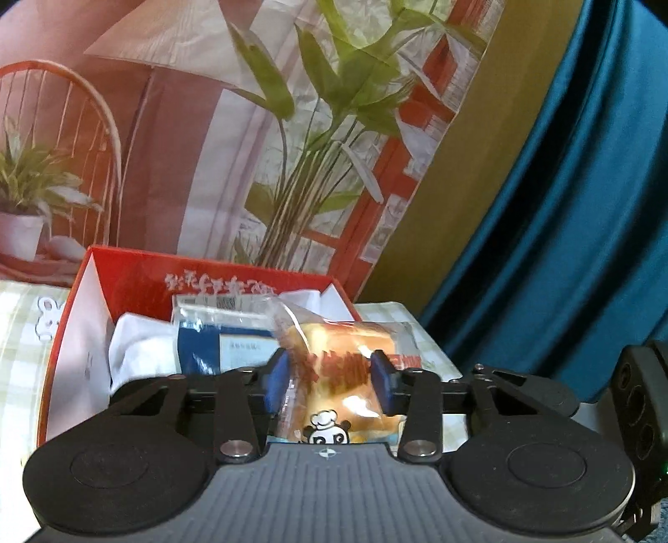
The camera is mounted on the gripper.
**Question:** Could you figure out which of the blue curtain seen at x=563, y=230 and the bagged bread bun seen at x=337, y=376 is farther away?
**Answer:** The blue curtain

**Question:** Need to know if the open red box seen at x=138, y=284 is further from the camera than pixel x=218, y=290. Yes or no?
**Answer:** No

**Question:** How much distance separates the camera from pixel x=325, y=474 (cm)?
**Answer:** Approx. 5.3 cm

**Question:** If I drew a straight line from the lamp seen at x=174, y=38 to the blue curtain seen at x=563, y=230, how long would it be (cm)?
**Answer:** Approx. 68.9 cm

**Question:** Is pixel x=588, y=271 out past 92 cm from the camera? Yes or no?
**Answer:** No

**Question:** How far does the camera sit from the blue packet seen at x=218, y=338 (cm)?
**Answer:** Approx. 26.2 cm

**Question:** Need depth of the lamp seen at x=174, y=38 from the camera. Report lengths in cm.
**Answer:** Approx. 28.1 cm

